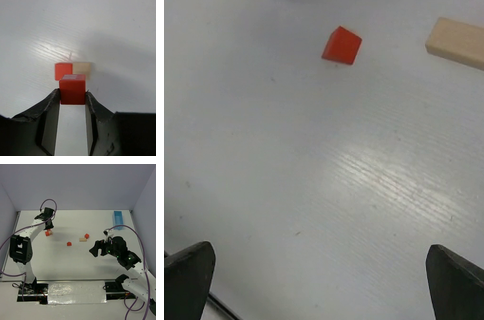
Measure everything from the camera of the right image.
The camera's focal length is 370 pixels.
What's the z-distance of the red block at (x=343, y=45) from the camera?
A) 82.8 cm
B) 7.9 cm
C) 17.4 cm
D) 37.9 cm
D
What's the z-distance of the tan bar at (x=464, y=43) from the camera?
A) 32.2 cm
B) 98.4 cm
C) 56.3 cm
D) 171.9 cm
A
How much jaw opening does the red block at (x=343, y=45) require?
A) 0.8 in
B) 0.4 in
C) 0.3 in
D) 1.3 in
D
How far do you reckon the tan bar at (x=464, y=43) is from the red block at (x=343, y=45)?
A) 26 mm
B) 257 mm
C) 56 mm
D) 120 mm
D
